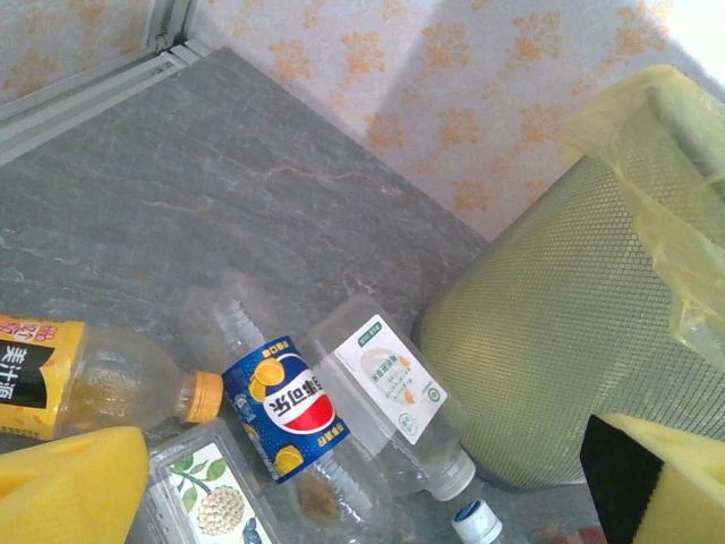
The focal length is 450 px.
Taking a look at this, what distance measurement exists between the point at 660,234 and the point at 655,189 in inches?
1.07

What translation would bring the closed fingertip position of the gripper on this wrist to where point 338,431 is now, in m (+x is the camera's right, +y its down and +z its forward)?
(-0.013, 0.065, 0.186)

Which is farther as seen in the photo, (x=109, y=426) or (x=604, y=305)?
(x=604, y=305)

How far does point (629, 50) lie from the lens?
1.451 feet

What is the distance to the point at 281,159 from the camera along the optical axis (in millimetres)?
489

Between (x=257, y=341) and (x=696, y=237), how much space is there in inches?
9.80

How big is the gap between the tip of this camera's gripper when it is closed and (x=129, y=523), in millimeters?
50

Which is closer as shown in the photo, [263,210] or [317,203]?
[263,210]

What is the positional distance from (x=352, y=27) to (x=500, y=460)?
470 mm

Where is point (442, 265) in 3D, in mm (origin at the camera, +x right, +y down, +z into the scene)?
(103, -9, 537)

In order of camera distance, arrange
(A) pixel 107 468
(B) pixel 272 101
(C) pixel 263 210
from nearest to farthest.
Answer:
(A) pixel 107 468
(C) pixel 263 210
(B) pixel 272 101

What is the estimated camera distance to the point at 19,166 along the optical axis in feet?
1.08

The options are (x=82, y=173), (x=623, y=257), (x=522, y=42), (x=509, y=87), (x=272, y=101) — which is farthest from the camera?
(x=272, y=101)

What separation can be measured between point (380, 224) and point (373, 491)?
12.08 inches

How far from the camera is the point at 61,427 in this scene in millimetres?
221

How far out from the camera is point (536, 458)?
34.2cm

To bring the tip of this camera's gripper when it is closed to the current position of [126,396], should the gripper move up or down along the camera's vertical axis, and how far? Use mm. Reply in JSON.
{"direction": "down", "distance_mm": 30}

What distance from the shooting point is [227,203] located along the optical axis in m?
0.41

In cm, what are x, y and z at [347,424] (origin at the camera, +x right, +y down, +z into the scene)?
(-0.7, 10.7, 31.5)

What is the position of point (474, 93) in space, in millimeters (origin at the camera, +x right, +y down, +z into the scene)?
(135, -207, 510)

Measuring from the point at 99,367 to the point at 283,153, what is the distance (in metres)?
0.33

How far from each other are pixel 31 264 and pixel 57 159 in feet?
0.33

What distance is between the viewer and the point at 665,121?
0.24 metres

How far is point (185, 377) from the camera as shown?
0.27 m

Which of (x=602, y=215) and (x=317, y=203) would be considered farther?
(x=317, y=203)

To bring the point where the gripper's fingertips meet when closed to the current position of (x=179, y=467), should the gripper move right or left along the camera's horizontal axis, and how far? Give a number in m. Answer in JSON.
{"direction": "left", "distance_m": 0.092}

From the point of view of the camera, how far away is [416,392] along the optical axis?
0.34m
